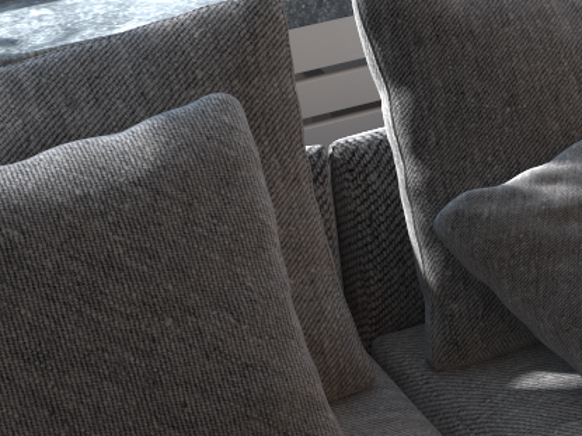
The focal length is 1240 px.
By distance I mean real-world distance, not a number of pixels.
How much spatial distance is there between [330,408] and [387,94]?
0.42m

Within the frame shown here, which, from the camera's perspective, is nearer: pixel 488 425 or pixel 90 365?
pixel 90 365

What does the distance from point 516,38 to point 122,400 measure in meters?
0.67

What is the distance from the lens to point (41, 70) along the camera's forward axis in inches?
56.2

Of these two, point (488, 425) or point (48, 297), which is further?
point (488, 425)

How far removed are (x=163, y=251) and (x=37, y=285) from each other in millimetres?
133

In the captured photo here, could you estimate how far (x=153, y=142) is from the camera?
132 cm

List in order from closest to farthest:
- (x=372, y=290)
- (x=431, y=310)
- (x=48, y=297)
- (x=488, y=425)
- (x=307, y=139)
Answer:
(x=48, y=297) < (x=488, y=425) < (x=431, y=310) < (x=372, y=290) < (x=307, y=139)

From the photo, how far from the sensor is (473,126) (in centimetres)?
153

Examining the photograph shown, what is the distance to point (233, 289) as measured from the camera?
1.31 m

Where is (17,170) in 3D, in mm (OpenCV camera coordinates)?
(-283, -49, 1295)

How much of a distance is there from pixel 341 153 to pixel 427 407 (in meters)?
0.35

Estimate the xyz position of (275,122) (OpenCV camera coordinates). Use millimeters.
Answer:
(-18, -111, 1480)

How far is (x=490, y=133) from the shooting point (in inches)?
60.1

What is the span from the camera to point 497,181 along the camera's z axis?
5.01 ft

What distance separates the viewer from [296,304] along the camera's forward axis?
4.78 ft

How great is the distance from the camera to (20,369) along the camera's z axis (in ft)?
4.02

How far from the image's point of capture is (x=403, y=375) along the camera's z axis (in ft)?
5.29

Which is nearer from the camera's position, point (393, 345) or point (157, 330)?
point (157, 330)

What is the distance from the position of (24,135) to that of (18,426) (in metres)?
0.34

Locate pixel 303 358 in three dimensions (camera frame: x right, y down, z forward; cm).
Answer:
(1, 15, 134)

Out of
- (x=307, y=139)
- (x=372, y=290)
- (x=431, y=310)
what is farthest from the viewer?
(x=307, y=139)

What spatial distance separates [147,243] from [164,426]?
0.19 m
